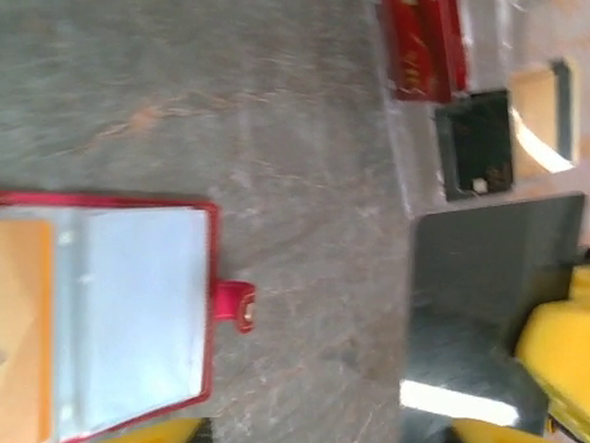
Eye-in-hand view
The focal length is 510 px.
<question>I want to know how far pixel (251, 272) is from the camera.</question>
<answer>11.5 in.</answer>
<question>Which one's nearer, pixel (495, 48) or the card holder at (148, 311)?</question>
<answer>The card holder at (148, 311).</answer>
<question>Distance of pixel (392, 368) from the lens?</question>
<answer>17.6 in.</answer>
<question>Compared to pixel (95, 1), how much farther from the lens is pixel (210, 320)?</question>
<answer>1.9 in.</answer>
